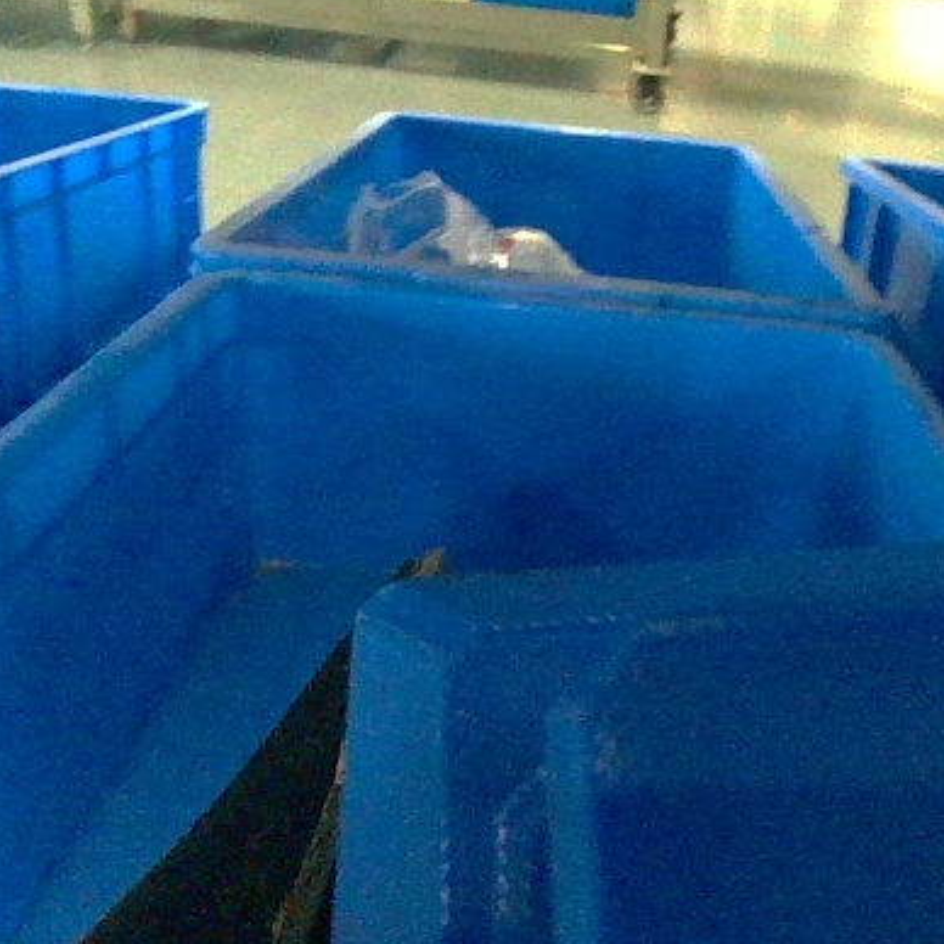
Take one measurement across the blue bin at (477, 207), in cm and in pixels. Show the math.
Actual size ≈ 34.1 cm
Edge pixels: (279, 189), (826, 240)
Apparent size = √((826 - 279)² + (240 - 189)²) = 549 px
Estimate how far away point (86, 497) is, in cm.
32.9
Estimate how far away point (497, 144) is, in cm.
90.9
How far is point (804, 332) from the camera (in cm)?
46.2
